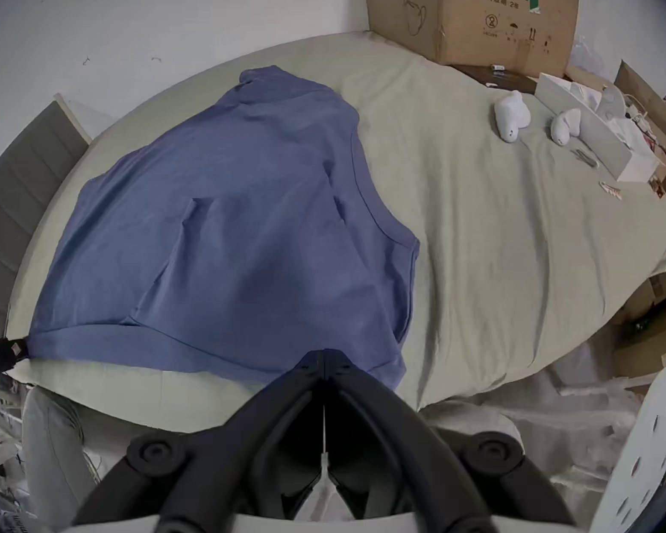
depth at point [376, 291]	179 millimeters
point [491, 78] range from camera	359 millimeters
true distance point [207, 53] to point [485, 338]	1231 millimeters
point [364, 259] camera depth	192 millimeters
